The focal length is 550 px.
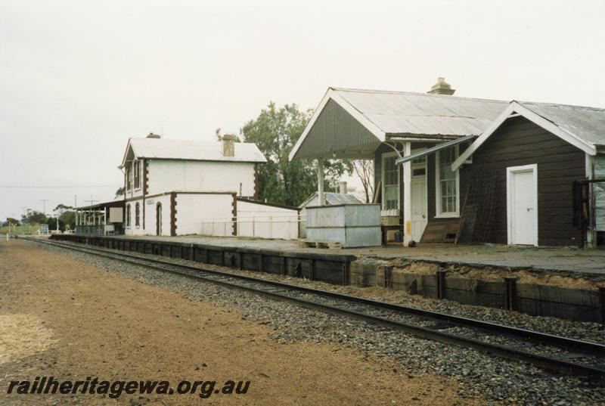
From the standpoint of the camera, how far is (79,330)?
7.05 meters

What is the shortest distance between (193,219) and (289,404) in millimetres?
30876

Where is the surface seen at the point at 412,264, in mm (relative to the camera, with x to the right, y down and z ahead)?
(2030, 1130, 10102)

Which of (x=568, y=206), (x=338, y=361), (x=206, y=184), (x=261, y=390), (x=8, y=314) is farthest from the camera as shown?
(x=206, y=184)

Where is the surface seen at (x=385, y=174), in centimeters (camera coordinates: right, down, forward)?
(289, -100, 1911)

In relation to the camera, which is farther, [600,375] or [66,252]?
[66,252]

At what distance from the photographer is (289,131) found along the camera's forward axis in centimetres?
5978

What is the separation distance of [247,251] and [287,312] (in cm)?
756

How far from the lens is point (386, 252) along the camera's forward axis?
479 inches

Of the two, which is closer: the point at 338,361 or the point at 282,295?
the point at 338,361

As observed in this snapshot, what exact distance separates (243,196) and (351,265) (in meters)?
31.2

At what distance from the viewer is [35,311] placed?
8.58 m

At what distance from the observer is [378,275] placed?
35.0 feet

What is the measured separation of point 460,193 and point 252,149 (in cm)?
2978

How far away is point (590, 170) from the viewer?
12.1 m

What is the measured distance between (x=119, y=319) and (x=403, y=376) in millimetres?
4504

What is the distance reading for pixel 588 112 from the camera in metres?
15.0

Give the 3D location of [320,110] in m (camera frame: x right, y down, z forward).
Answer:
(0.61, -3.16, 18.78)

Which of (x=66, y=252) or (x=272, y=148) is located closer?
(x=66, y=252)

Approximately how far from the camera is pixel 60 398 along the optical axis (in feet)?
14.4

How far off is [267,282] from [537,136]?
751 cm

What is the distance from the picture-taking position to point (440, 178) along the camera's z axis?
54.7 ft

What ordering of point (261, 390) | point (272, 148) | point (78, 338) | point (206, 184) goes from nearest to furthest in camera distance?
point (261, 390) → point (78, 338) → point (206, 184) → point (272, 148)
